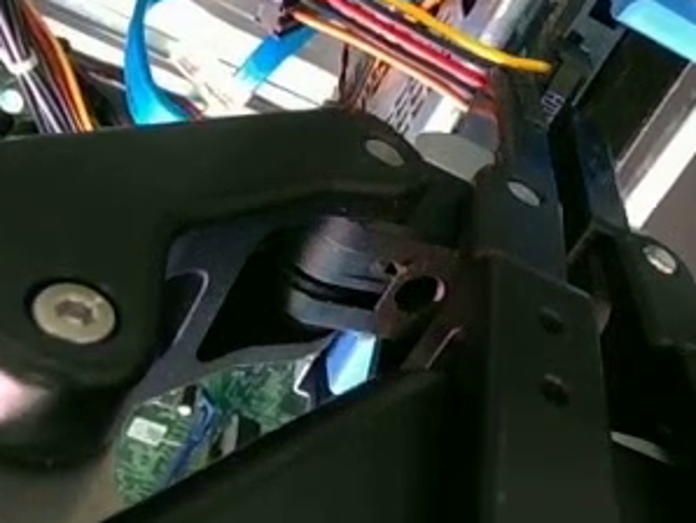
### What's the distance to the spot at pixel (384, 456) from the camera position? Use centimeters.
About 8.3 centimeters from the camera.

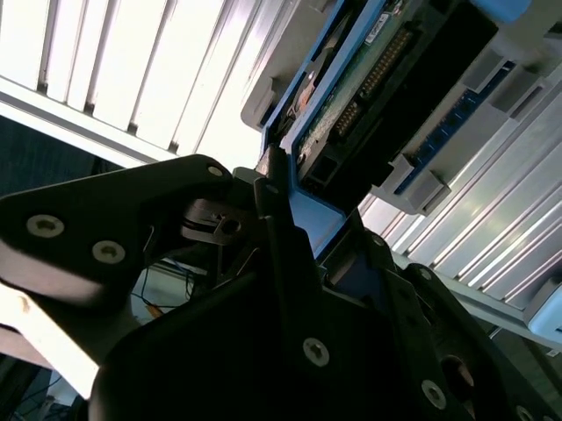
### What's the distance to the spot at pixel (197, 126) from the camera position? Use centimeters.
About 31.9 centimeters from the camera.

